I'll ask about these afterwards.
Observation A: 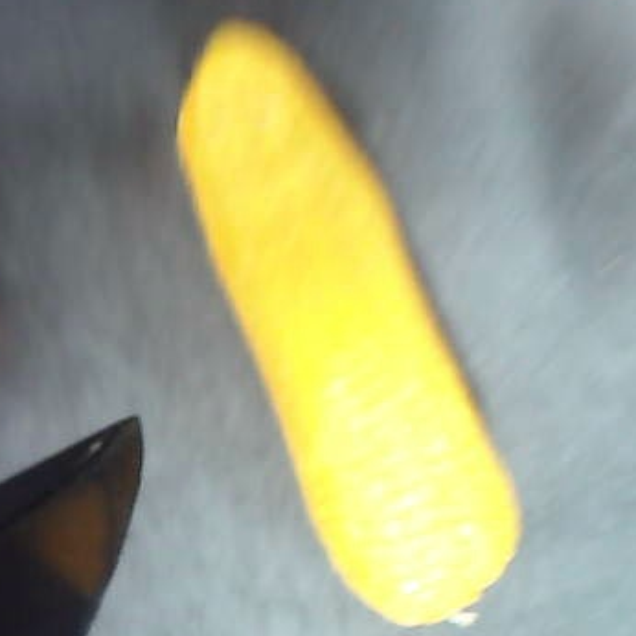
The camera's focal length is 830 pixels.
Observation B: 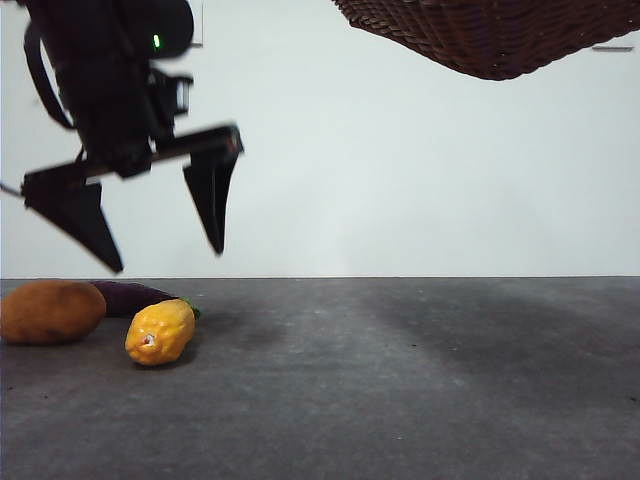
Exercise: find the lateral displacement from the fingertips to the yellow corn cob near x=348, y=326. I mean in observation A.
1.6 cm to the left
